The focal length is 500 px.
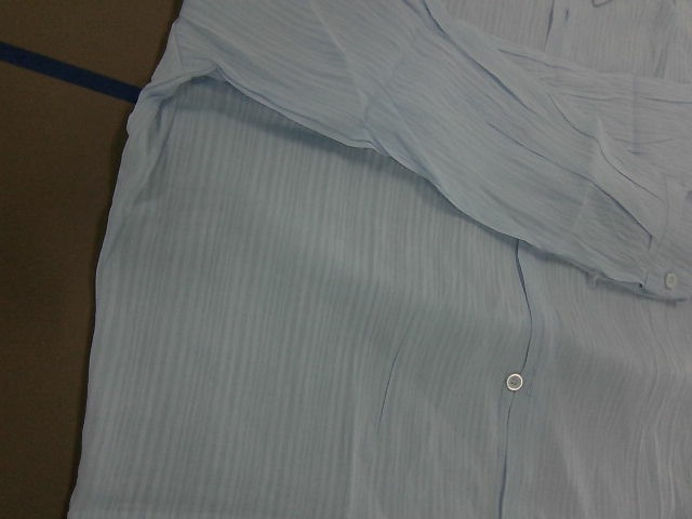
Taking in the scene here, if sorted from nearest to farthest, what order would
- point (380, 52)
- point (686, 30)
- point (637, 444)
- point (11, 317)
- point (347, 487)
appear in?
point (11, 317)
point (347, 487)
point (380, 52)
point (637, 444)
point (686, 30)

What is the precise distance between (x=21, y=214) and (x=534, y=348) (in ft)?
1.049

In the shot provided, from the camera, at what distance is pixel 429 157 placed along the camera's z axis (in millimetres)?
335

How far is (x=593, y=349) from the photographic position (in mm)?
371

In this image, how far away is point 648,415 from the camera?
15.26 inches

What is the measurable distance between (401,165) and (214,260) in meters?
0.136

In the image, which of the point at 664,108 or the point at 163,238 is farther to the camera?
the point at 664,108

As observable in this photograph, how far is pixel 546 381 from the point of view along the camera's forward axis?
0.353 metres

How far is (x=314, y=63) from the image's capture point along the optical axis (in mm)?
314

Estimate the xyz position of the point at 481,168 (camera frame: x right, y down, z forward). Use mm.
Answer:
(94, -66, 352)

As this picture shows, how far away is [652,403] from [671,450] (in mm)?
42

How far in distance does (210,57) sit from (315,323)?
6.45 inches

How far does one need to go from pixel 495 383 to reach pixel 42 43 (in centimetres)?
33.3

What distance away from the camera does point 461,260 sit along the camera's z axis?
0.337m

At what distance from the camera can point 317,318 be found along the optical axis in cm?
29.6

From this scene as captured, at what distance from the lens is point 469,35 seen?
366mm

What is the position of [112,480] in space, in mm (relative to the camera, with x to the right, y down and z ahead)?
(-114, 107, 245)

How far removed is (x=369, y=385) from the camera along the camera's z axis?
0.304m

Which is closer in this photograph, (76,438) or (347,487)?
(76,438)

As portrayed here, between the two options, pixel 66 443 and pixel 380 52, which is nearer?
pixel 66 443

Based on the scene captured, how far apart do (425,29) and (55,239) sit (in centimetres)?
27.0

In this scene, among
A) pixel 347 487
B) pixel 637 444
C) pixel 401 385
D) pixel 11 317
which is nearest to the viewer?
pixel 11 317

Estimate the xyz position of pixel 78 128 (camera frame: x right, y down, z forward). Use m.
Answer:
(-0.140, -0.070, 0.263)
